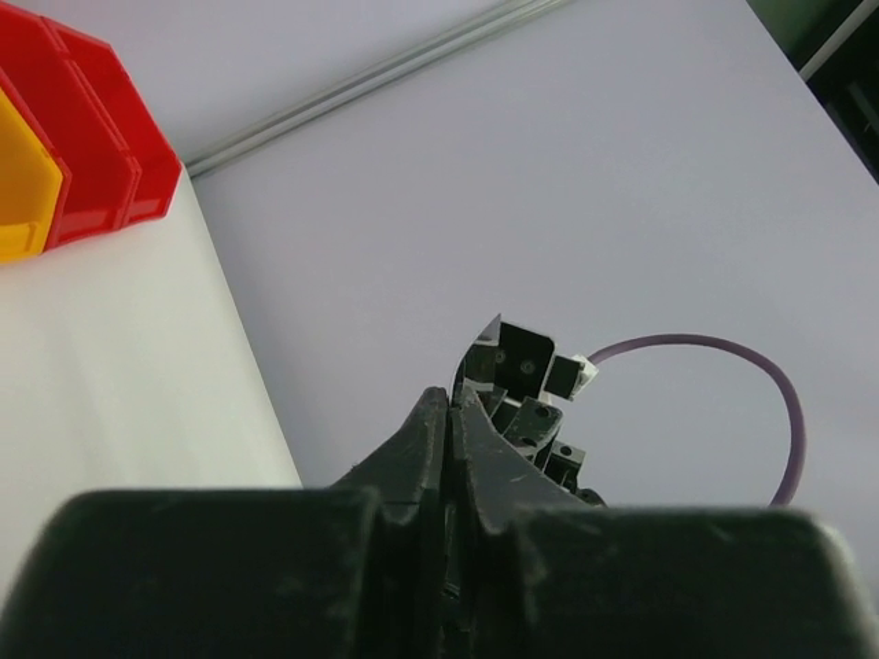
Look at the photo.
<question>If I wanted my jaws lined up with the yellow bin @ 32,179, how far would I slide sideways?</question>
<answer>left by 11.6 in</answer>
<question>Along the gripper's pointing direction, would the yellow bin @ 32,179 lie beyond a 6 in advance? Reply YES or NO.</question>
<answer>YES</answer>
